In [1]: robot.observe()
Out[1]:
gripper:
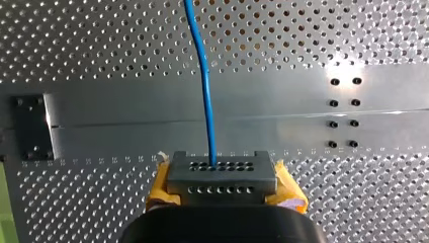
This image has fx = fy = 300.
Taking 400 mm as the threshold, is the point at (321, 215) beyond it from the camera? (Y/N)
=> Y
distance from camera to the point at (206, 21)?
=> 416 mm
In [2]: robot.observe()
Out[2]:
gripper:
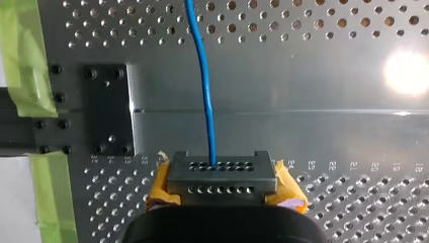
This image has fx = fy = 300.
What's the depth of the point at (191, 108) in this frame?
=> 318 mm
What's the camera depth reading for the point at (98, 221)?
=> 368 mm
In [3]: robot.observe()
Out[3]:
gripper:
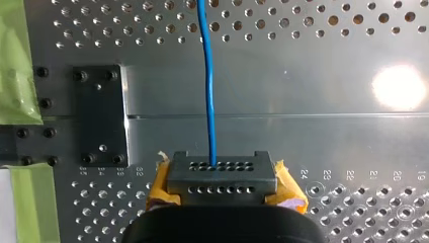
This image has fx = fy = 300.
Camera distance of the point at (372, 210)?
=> 280 mm
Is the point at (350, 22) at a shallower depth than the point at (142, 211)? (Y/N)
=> Y
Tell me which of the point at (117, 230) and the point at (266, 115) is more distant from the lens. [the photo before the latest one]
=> the point at (117, 230)
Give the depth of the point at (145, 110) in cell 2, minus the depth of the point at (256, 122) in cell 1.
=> -118 mm
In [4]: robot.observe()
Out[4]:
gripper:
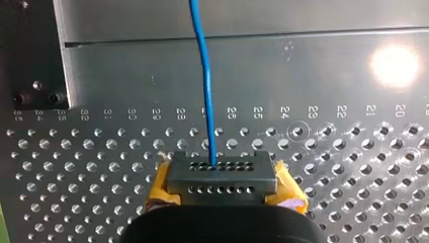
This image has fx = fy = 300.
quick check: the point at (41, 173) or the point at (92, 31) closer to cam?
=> the point at (92, 31)
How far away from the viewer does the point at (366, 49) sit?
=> 210 mm
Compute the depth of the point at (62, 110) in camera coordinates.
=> 250 mm
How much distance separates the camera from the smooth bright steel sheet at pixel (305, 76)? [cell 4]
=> 220 mm
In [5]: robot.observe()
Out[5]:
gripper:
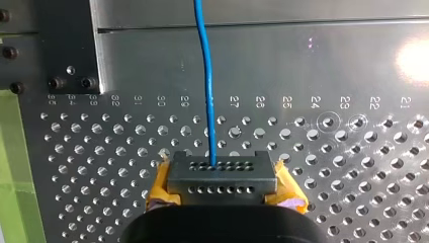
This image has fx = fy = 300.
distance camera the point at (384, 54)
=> 207 mm
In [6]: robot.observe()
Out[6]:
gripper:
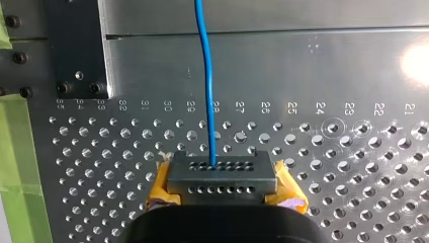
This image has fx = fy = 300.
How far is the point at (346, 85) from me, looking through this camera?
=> 219 mm
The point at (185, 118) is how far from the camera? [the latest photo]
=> 251 mm
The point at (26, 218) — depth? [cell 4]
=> 282 mm
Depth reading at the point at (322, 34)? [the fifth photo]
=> 211 mm
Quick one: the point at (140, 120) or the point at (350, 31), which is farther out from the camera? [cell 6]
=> the point at (140, 120)
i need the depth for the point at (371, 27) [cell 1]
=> 412 mm
